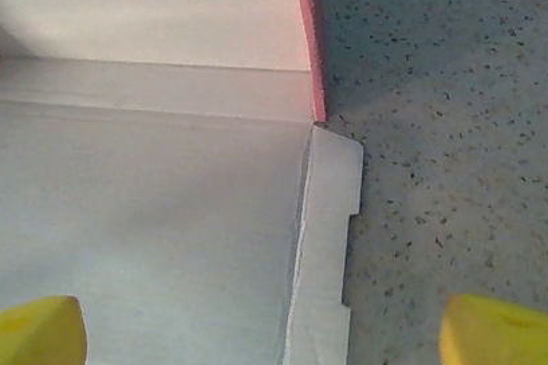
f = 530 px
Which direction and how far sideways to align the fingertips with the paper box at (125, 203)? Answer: left by 6.4 cm
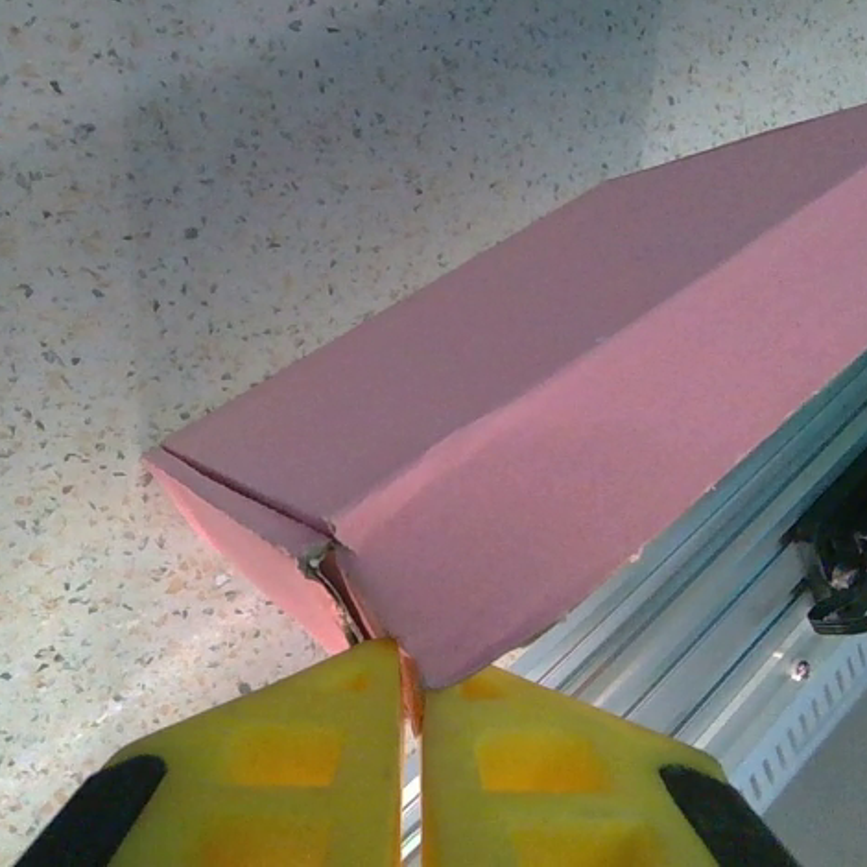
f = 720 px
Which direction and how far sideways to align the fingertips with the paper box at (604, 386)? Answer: right by 2.9 cm
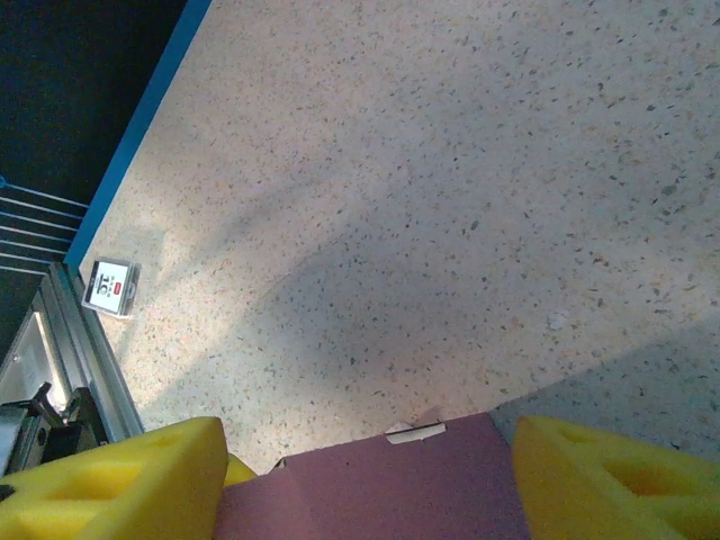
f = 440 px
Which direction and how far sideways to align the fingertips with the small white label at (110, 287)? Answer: left by 25.5 cm
